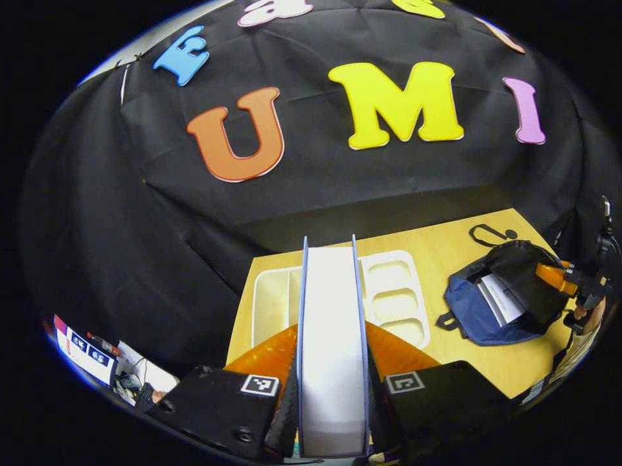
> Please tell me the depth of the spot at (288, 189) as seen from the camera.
24.0in
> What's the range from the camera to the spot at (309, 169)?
22.4in
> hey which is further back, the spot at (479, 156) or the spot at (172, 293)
The spot at (172, 293)
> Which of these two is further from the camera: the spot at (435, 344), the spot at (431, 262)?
The spot at (431, 262)
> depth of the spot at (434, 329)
15.4in
